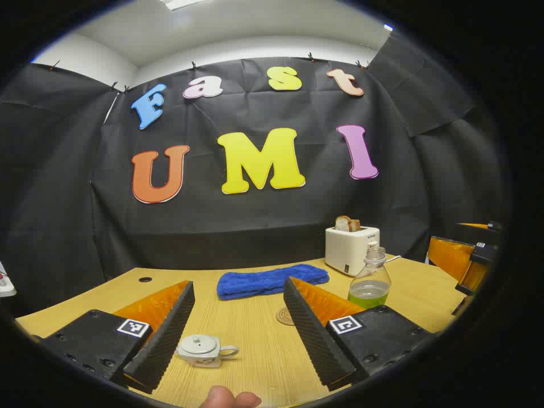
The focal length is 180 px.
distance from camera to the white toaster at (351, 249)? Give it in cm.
48.8 cm
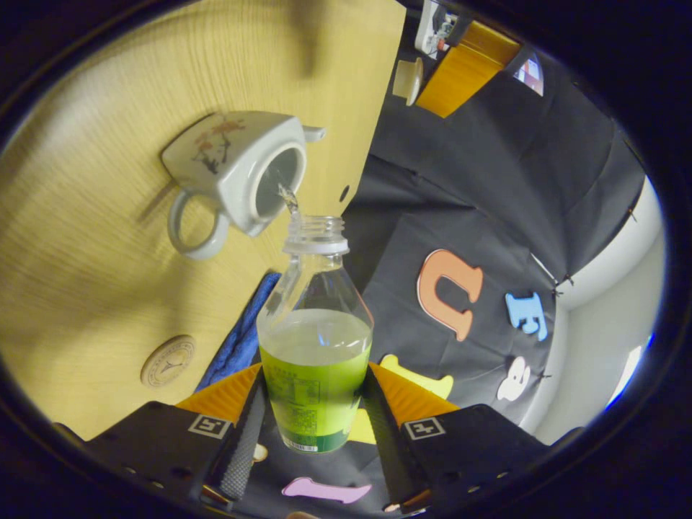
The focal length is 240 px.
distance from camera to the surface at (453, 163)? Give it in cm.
81.5 cm
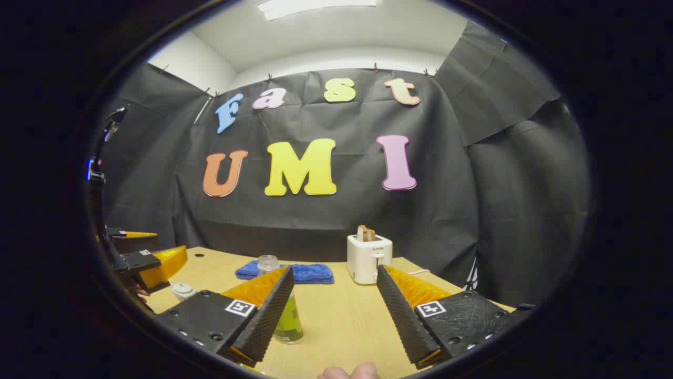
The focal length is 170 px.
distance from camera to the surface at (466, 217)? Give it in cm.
62.0 cm
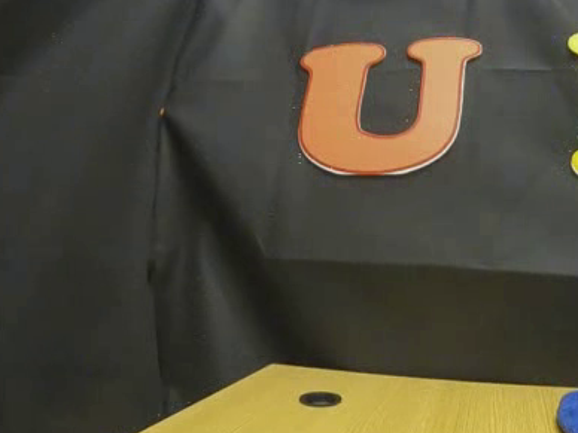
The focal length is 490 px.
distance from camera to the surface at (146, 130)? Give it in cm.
86.5 cm
